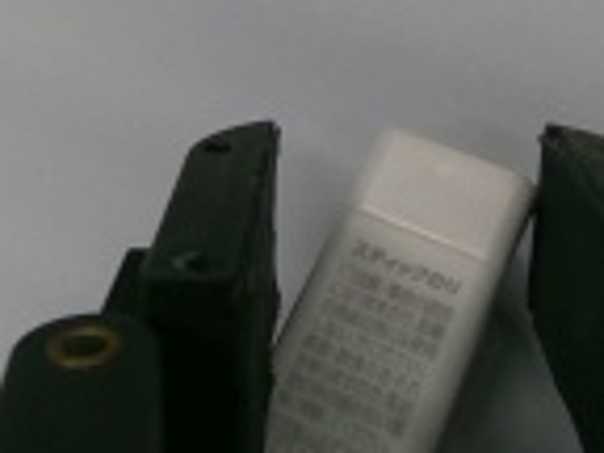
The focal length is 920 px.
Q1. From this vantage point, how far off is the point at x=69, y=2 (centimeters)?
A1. It's 14.0 cm away.

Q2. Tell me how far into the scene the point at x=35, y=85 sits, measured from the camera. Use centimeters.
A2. Somewhere near 13.5 cm.

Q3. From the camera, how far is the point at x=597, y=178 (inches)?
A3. Around 3.2 in.

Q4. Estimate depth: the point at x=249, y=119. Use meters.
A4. Maybe 0.130 m.

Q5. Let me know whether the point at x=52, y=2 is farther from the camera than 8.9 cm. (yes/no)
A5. Yes

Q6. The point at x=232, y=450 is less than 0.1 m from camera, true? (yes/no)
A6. Yes

